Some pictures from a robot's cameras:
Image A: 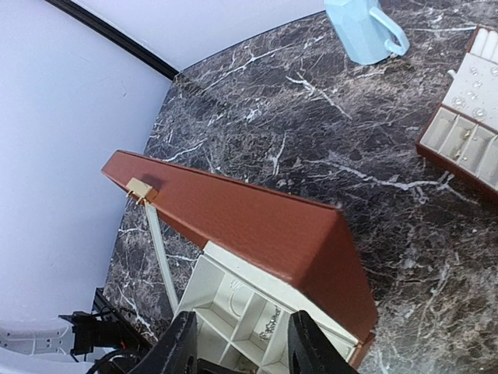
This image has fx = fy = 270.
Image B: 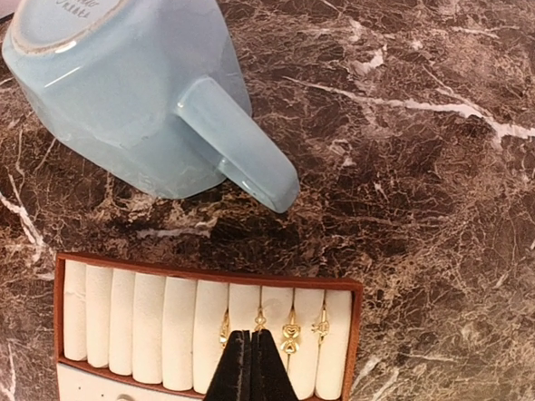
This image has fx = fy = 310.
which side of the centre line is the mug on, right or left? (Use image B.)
Left

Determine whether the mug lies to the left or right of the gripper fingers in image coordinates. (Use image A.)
Right

